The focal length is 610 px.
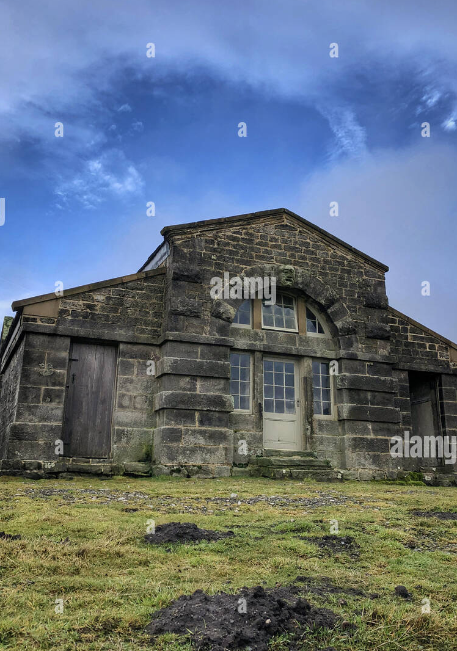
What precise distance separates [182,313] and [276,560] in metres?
9.16

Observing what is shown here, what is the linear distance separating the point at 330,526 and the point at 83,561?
298cm

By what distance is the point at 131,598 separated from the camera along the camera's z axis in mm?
4371

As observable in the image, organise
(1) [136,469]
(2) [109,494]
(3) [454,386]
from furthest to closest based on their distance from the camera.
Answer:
(3) [454,386], (1) [136,469], (2) [109,494]

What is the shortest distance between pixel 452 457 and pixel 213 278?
8317 millimetres

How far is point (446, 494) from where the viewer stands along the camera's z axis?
467 inches

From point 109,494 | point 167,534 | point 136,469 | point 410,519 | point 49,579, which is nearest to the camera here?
point 49,579

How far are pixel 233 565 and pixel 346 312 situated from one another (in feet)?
37.3

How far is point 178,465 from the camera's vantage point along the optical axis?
43.6 feet

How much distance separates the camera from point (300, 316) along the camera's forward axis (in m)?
15.9

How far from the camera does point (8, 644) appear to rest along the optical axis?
3.56m

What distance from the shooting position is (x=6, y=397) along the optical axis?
17088mm

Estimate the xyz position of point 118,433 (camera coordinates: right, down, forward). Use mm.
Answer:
(-2447, 2410, 13761)

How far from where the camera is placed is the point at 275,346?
15148 mm

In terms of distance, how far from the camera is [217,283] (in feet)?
48.6

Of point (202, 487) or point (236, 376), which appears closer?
point (202, 487)

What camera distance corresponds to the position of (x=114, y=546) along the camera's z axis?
573 centimetres

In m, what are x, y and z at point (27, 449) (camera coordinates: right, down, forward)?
(-4.14, 2.56, 12.78)

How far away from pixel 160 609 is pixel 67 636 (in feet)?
2.22

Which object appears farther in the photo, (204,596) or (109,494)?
(109,494)

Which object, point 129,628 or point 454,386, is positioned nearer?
point 129,628

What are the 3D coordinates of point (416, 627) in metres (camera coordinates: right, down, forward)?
(1.20, 1.93, 3.92)

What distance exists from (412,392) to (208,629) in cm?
1545
